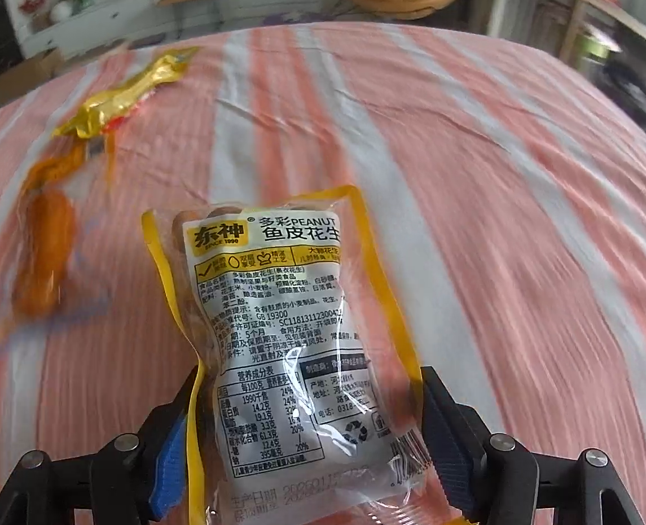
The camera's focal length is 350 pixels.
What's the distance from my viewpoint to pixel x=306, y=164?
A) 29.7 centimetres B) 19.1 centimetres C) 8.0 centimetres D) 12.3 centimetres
B
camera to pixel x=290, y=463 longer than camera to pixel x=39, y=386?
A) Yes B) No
B
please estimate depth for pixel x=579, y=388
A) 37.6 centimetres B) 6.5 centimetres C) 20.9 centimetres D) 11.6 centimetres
D
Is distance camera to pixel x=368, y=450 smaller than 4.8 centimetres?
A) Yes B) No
B
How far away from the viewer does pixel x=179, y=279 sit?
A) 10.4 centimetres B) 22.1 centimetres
A
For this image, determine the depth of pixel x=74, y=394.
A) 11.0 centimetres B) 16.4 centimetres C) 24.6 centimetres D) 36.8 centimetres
A
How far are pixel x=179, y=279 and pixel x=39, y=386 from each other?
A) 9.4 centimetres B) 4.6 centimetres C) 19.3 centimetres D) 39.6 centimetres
A
